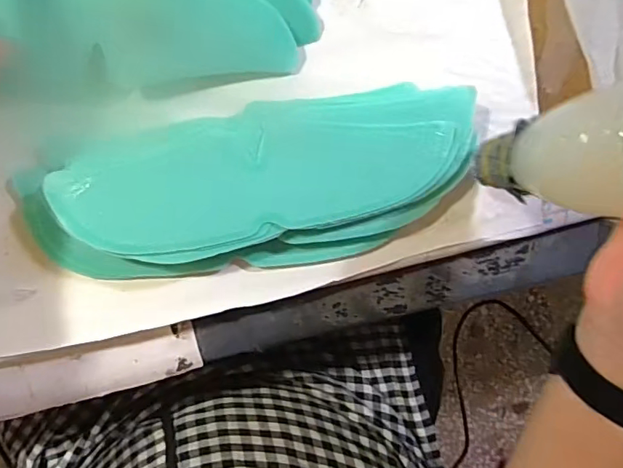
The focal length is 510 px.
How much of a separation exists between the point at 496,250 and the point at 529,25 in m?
0.151

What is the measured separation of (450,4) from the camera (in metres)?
0.355

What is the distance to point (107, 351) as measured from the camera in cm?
33.2

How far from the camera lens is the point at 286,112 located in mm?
318

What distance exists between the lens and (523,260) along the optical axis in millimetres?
382

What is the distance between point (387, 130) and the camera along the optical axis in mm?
320

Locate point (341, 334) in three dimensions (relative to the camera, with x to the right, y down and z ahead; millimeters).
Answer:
(28, 101, 510)

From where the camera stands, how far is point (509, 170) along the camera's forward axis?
30.7 centimetres

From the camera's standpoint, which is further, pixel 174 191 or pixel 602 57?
pixel 602 57

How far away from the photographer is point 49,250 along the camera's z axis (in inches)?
12.15

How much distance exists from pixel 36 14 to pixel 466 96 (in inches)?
10.25

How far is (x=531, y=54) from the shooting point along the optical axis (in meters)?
0.358

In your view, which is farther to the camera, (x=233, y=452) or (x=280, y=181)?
(x=233, y=452)

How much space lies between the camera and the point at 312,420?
408mm

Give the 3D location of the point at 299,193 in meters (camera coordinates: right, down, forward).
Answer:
(-0.008, -0.024, 0.310)

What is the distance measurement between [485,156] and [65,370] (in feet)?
1.004

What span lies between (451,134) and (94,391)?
0.291 m

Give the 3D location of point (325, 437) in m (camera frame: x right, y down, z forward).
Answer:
(0.010, 0.161, 0.398)

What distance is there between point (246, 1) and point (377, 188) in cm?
13.9

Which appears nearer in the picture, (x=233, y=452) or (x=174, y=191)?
(x=174, y=191)

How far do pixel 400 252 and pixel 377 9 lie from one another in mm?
161
